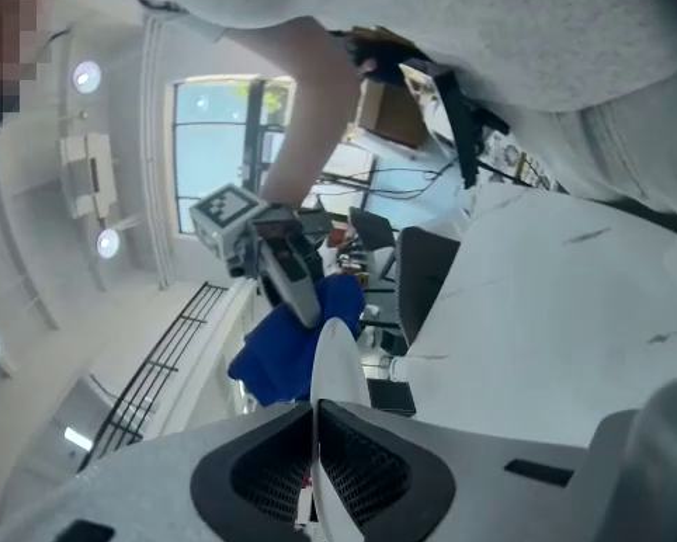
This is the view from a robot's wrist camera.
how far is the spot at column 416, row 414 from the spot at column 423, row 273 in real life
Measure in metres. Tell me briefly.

Estimated: 0.4 metres.

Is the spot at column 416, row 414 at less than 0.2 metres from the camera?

Nope

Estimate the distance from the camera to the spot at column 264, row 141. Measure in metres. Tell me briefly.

Estimated at 3.9 metres.

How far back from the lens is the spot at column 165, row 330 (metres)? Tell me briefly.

About 3.6 metres.

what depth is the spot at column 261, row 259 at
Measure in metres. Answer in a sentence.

The depth is 0.2 metres.

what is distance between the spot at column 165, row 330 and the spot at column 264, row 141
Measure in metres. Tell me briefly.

Somewhere around 4.6 metres.

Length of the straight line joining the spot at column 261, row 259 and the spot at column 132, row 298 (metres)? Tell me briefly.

6.1 metres

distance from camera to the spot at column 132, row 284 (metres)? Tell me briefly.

About 4.1 metres.

